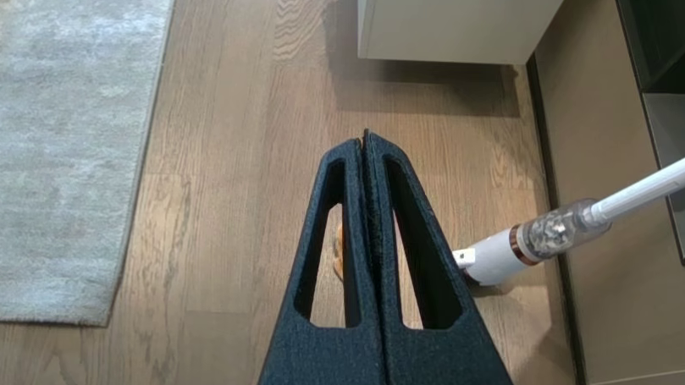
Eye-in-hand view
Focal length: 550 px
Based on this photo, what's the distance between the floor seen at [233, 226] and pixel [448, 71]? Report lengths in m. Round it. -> approx. 0.66 metres
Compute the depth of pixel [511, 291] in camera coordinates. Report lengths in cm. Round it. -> approx. 113 centimetres
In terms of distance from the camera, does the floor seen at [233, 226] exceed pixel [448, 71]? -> no
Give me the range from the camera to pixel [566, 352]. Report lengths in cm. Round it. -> approx. 108 centimetres
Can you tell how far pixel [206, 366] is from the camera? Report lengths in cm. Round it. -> approx. 103 centimetres
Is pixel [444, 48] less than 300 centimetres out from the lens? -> yes
